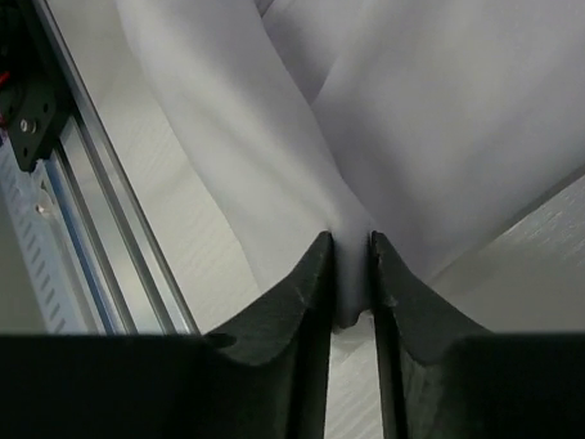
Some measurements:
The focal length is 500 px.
The off-center distance of the white t-shirt at pixel (502, 32) from the gripper centerline is 46 mm to the right.
Counting only the direction the gripper points, the white t-shirt at pixel (502, 32) is ahead of the jaw tips by 50 mm.
